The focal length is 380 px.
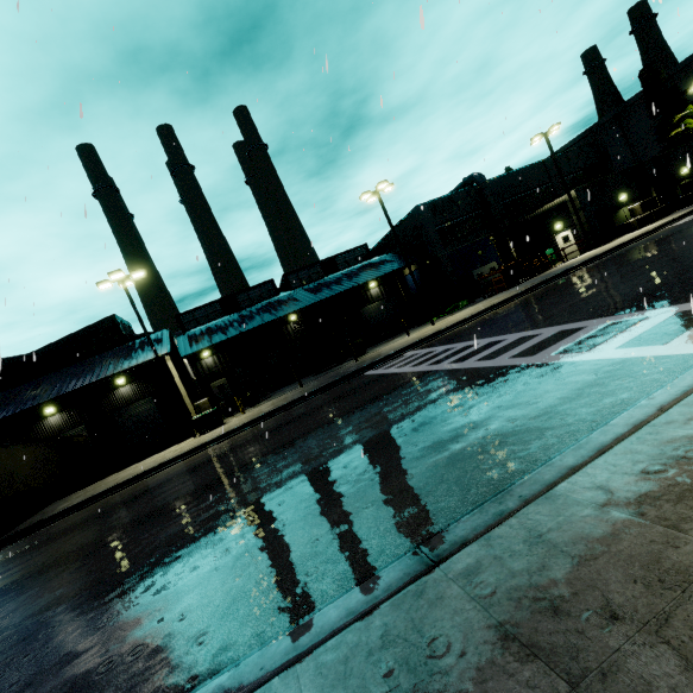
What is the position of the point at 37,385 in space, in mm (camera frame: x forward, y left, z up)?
(25130, 21068, -2711)

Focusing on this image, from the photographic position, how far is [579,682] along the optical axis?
1.83m

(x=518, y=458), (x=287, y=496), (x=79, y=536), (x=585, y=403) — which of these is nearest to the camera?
(x=518, y=458)

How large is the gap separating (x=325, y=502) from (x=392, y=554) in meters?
2.13

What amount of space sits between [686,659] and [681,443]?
207cm

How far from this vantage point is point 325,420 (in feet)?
39.1

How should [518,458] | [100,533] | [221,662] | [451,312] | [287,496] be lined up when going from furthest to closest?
[451,312]
[100,533]
[287,496]
[518,458]
[221,662]

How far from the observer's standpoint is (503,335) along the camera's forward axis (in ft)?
42.9

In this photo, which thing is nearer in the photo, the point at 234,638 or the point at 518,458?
the point at 234,638

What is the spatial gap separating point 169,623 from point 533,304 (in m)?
17.4

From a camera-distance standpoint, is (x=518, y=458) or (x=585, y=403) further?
(x=585, y=403)

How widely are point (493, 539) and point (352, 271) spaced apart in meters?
38.0

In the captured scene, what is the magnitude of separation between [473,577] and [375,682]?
97 cm

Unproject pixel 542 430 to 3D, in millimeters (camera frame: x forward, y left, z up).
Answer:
(5148, -2617, -1140)

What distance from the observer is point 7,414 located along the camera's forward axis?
70.5 ft

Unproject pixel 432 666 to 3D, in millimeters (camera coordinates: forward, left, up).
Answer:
(2204, -503, -1890)

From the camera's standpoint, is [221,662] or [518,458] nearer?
[221,662]

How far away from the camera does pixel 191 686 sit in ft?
10.4

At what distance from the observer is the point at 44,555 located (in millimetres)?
10036

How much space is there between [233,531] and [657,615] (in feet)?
18.6

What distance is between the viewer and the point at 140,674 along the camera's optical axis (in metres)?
3.59

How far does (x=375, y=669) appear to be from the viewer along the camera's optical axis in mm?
2329

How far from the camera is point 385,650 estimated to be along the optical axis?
95.8 inches
